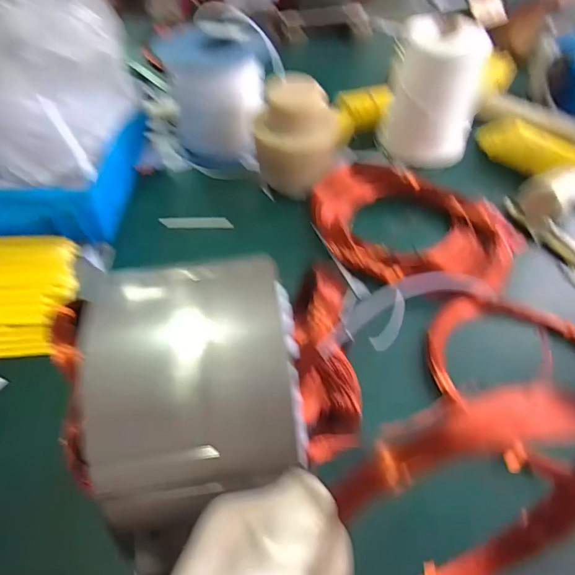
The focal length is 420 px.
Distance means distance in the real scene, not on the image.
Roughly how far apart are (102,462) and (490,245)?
46.6 cm

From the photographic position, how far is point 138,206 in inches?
22.20

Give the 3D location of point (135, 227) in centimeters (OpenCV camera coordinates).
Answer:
(-19.6, -7.7, 53.9)

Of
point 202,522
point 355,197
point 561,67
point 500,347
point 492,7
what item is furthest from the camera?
point 492,7

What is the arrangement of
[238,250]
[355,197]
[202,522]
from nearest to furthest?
[202,522], [355,197], [238,250]

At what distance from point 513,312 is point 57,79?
58.7cm

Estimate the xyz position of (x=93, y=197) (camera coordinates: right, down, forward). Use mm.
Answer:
(-222, -102, 478)

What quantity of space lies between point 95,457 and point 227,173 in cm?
49.0

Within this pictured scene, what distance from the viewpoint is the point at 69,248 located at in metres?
0.49

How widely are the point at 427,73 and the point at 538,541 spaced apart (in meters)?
0.52

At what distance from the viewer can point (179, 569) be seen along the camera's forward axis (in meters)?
0.17

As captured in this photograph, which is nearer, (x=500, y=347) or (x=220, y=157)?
(x=500, y=347)

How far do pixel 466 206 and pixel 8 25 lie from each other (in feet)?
1.82

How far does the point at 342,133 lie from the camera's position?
615 mm

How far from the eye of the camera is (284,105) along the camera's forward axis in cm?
50.0

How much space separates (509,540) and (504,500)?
126mm

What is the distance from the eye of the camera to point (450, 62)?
0.52m

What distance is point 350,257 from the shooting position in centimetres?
50.0

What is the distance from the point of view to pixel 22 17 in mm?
441

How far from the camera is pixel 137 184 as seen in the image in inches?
23.27

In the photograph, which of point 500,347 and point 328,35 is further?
point 328,35

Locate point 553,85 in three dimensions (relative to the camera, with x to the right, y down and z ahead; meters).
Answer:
(0.421, -0.321, 0.664)

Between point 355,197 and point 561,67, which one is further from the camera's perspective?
point 561,67
